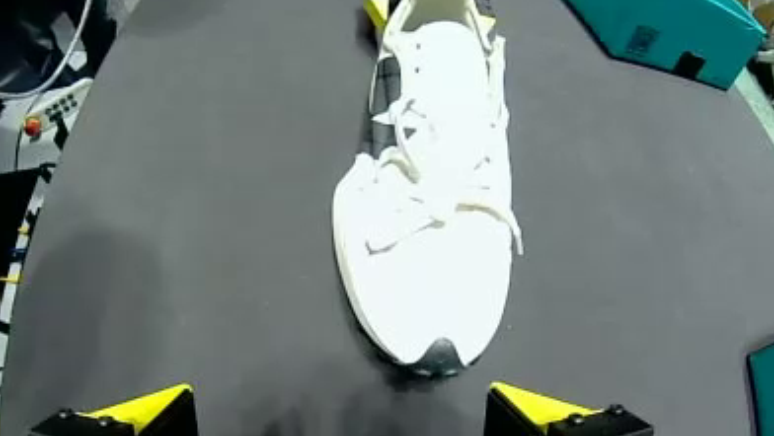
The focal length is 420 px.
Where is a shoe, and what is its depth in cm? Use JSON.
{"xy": [425, 231], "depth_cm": 21.6}
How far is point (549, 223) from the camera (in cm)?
29.3
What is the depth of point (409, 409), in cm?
22.7
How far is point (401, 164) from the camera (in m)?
0.23
